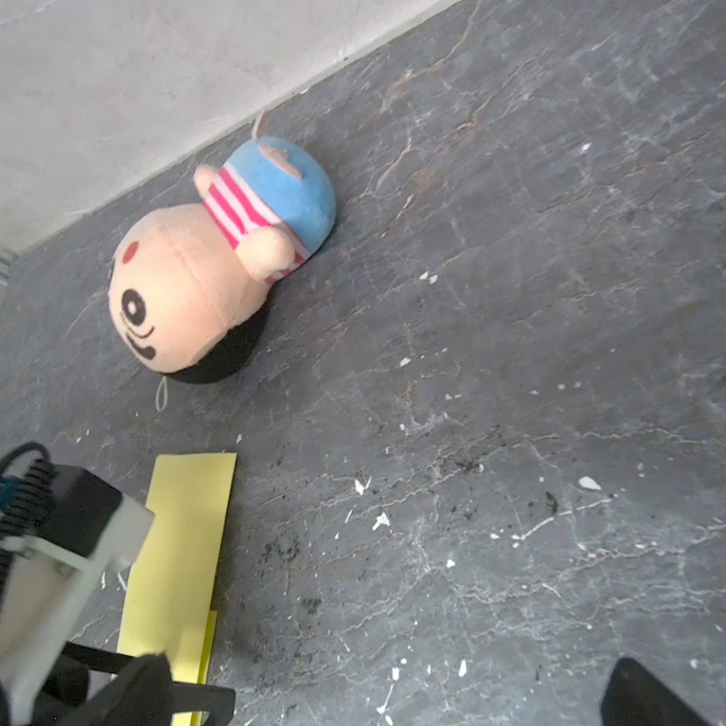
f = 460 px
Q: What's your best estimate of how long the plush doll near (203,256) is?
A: 16.1 centimetres
